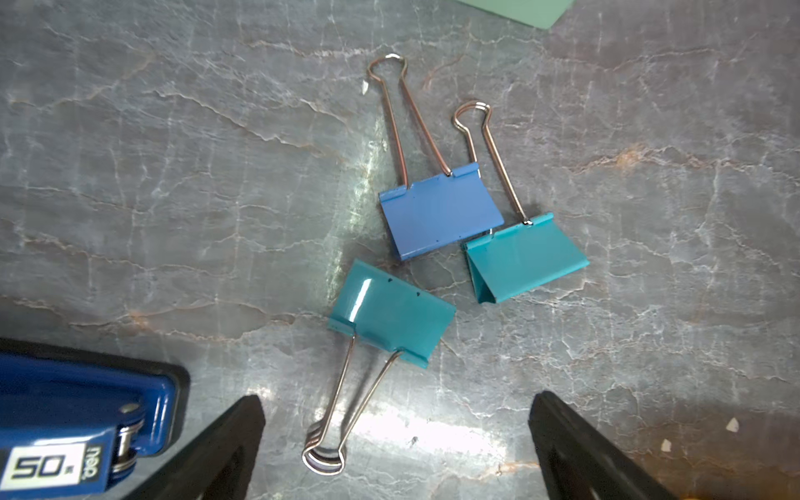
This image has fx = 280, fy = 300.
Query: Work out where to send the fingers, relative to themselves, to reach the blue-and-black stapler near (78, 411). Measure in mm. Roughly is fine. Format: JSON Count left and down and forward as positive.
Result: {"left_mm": 117, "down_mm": 9, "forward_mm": 4}
